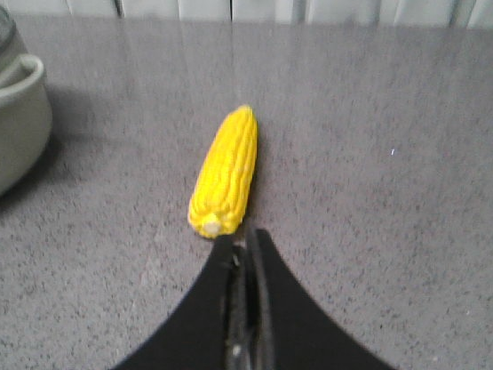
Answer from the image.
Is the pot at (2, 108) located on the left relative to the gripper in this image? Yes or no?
Yes.
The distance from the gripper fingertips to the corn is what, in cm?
24.0 centimeters.
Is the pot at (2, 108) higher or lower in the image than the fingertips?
Higher.
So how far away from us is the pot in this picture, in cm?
37.2 centimeters.
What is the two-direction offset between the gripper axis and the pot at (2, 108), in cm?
Left by 20.1 centimeters, down by 2.9 centimeters.
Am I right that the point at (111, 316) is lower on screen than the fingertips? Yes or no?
Yes.
